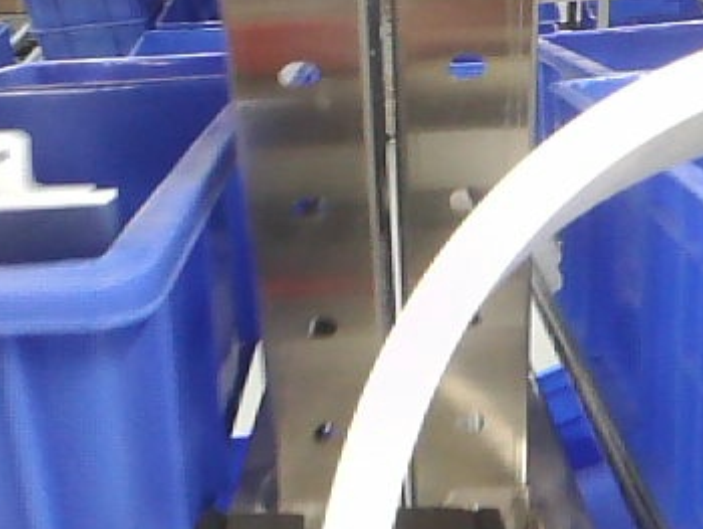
How far is the spot at (531,218) from where the picture was taken (inches)? Roughly is fine. Tell me briefly.
The camera is separated from the spot at (531,218) by 4 inches.
Give the depth of the spot at (499,300) relative to the camera. Answer in inches. Roughly is fine. Tell me briefly.
The camera is separated from the spot at (499,300) by 16 inches.
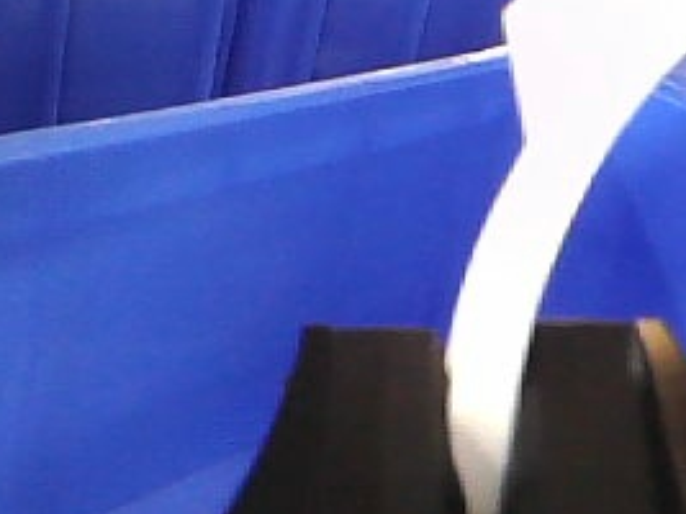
How far is the spot at (414,186) from where the picture was taken (inches)? Roughly is fine. Tell me briefly.
The camera is separated from the spot at (414,186) by 21 inches.
Give the depth of the spot at (597,273) relative to the camera. Answer in inches. Roughly is fine. Tell me briefly.
The camera is separated from the spot at (597,273) by 23 inches.
